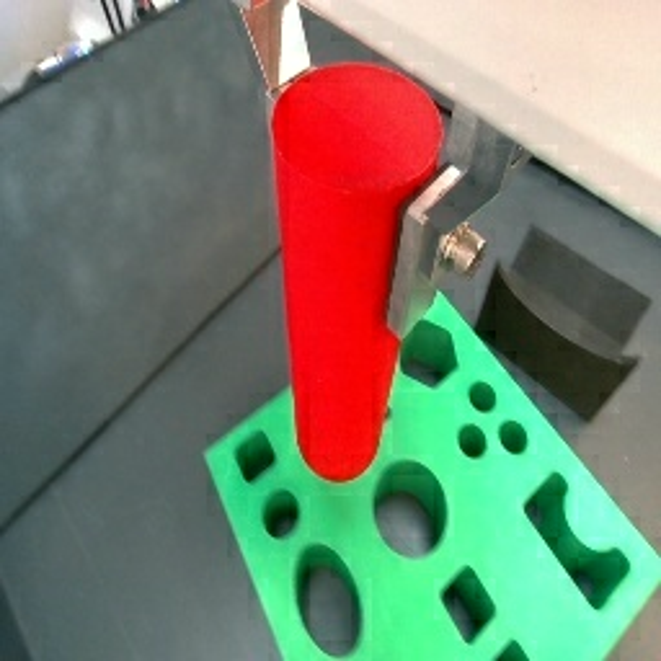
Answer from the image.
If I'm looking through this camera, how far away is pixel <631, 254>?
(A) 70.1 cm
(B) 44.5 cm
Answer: (B)
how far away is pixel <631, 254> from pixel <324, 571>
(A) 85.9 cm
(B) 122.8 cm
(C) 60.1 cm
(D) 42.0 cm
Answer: (D)
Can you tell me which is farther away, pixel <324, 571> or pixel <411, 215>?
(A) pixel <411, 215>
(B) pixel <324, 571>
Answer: (B)
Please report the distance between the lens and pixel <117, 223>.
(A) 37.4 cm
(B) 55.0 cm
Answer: (A)
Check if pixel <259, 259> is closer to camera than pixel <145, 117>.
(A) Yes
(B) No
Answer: (B)
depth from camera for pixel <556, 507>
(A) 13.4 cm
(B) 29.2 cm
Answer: (B)
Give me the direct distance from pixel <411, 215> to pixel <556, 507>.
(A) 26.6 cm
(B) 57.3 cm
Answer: (A)
